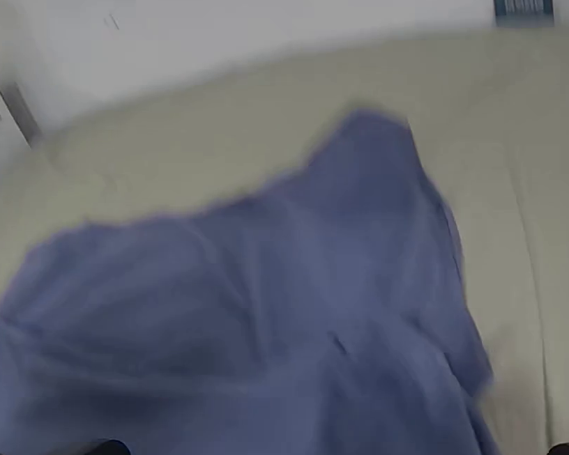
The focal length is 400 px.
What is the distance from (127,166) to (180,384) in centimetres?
58.4

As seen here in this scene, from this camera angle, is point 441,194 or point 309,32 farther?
point 309,32

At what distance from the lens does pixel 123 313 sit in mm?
387

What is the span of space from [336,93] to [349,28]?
0.509 m

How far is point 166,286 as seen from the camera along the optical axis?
398 mm

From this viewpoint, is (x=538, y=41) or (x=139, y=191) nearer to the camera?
(x=139, y=191)

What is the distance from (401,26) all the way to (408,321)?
3.368 feet

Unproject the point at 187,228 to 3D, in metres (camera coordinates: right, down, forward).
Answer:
(-0.113, 0.001, 0.454)

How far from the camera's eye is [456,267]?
30.7 centimetres

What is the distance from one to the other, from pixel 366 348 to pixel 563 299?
0.533 feet

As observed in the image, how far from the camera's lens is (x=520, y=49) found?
0.665 meters

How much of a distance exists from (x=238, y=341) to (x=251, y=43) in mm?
1087

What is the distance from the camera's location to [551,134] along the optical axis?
407 mm

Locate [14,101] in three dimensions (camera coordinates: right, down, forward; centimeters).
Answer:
(-123.7, -59.0, 150.4)

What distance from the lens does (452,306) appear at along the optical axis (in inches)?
10.92

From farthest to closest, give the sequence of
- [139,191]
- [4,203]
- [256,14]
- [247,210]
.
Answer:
[256,14]
[4,203]
[139,191]
[247,210]

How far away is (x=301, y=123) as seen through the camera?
0.636 m

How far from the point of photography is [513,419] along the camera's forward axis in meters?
0.203

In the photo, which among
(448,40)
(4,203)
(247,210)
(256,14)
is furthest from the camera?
(256,14)

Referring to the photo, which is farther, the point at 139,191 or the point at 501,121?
the point at 139,191

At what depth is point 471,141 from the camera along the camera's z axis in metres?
0.444

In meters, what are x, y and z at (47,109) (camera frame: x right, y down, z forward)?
(-1.038, -0.525, 1.499)

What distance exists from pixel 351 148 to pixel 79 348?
1.191ft
